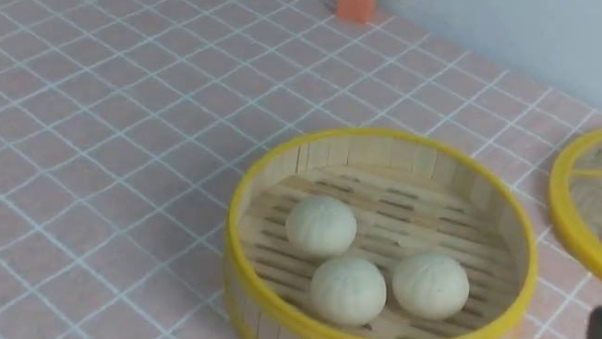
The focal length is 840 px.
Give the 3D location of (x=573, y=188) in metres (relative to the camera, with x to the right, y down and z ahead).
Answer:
(0.235, 0.017, 0.720)

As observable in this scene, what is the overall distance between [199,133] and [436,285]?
0.296 metres

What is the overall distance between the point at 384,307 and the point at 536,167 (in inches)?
10.28

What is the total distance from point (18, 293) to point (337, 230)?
23.9 centimetres

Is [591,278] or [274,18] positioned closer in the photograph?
[591,278]

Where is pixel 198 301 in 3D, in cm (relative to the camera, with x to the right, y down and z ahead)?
(-7.6, 9.8, 62.3)

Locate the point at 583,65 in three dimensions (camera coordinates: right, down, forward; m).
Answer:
(0.281, -0.104, 0.835)

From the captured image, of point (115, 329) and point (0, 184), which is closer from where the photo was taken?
point (115, 329)

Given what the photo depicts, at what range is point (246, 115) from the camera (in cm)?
79.6

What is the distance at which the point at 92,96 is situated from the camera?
803 millimetres

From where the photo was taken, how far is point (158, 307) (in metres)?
0.617

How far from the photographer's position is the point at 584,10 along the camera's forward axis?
2.637 feet

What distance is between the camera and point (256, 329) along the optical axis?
0.569 metres

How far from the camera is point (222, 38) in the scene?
0.896 m

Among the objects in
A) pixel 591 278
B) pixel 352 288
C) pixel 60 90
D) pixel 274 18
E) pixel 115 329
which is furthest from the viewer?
pixel 274 18

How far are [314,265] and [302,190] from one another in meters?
0.083

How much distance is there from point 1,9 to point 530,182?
0.582 metres

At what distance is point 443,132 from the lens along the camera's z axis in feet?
2.622

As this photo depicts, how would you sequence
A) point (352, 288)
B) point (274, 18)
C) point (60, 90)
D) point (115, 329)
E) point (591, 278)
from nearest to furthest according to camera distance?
point (352, 288), point (115, 329), point (591, 278), point (60, 90), point (274, 18)

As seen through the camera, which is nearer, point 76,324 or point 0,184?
point 76,324

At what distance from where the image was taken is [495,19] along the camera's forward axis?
2.871ft

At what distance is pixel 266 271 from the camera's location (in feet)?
1.970

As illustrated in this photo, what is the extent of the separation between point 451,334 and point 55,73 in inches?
18.88
